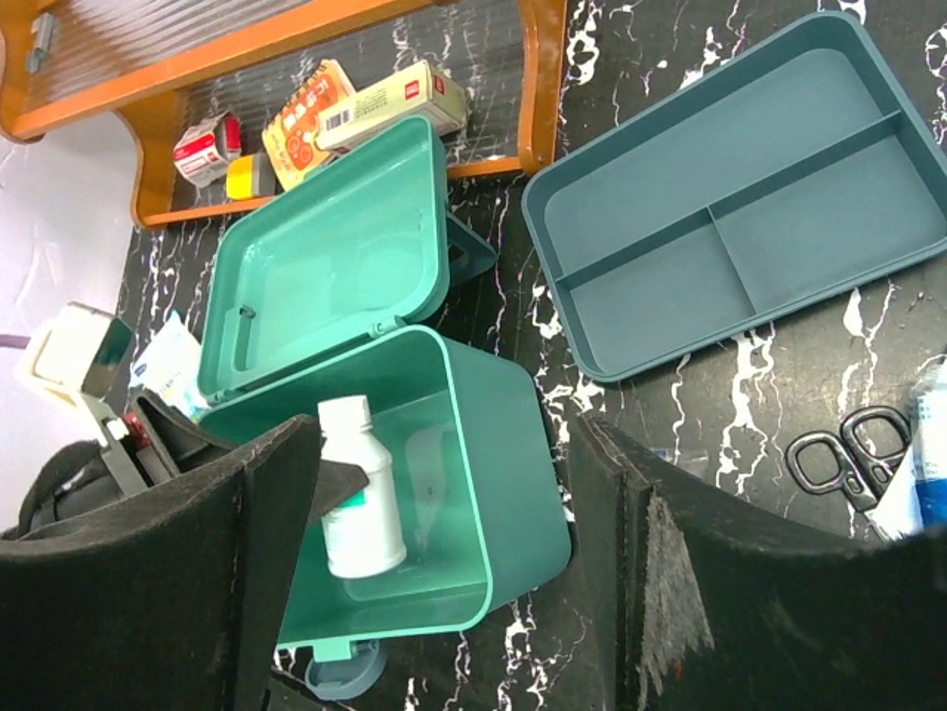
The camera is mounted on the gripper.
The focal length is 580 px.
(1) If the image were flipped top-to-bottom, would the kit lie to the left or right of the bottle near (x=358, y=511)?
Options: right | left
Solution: right
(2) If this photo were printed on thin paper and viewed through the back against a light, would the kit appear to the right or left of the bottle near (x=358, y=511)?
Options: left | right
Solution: left
